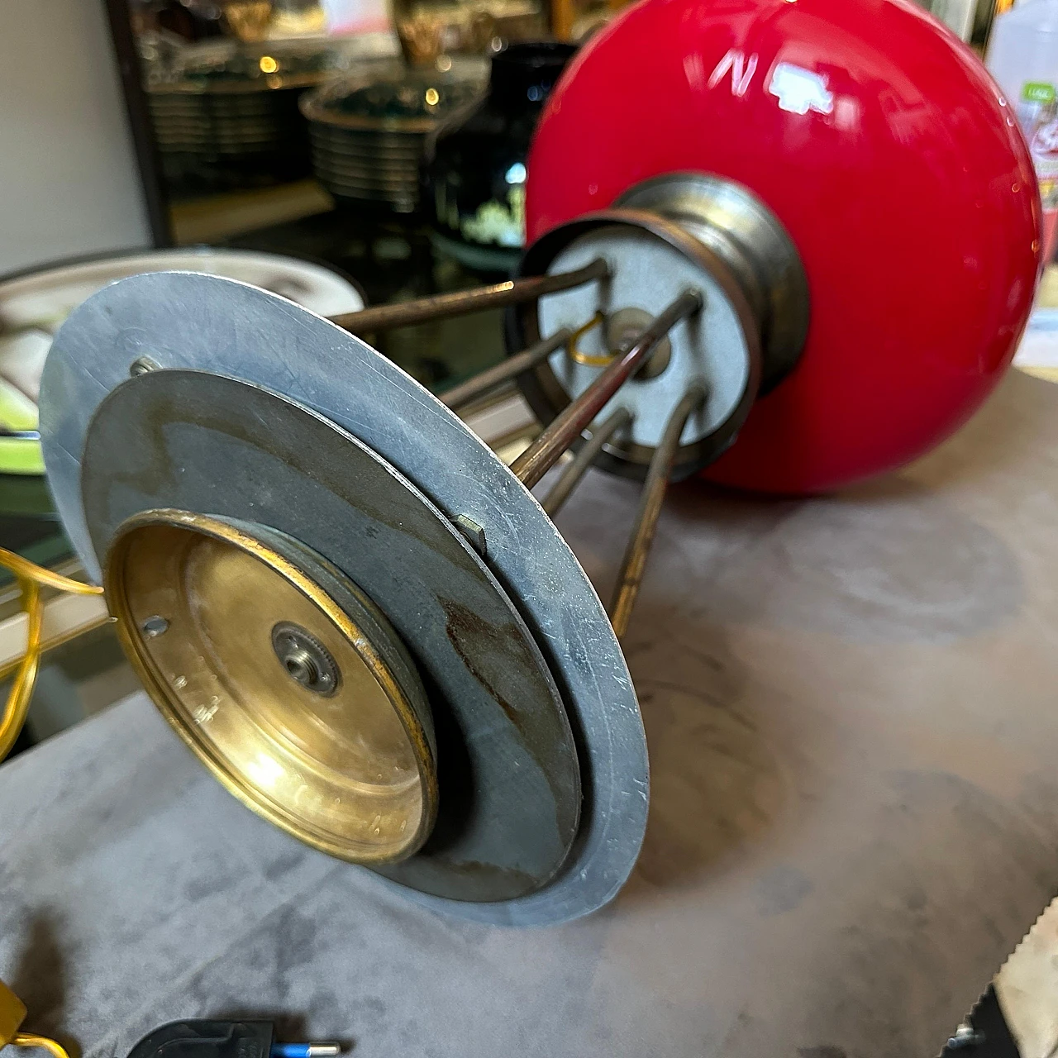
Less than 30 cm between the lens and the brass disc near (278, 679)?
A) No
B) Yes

A

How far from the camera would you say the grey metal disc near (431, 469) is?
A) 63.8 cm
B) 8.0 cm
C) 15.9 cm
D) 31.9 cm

D

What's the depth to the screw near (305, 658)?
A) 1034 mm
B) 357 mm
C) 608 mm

B

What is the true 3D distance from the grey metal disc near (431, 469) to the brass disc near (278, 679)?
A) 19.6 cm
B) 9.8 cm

B

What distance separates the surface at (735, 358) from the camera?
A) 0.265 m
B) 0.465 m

B

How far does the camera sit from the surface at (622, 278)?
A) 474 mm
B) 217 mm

A

